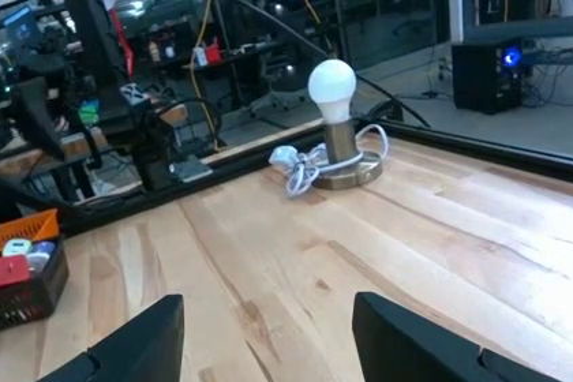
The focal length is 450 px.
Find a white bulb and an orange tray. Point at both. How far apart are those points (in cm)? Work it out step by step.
White bulb: pixel (334, 79), depth: about 57.3 cm
Orange tray: pixel (37, 227), depth: about 62.4 cm
Offset across the image: about 44.7 cm
Depth offset = 62.4 - 57.3 = 5.1 cm
Straight-line distance = sqrt(offset across the image^2 + depth offset^2) = sqrt(44.7^2 + 5.1^2) = 45.0 cm
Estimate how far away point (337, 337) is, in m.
0.33
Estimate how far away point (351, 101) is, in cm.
60.4
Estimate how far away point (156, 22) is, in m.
3.70
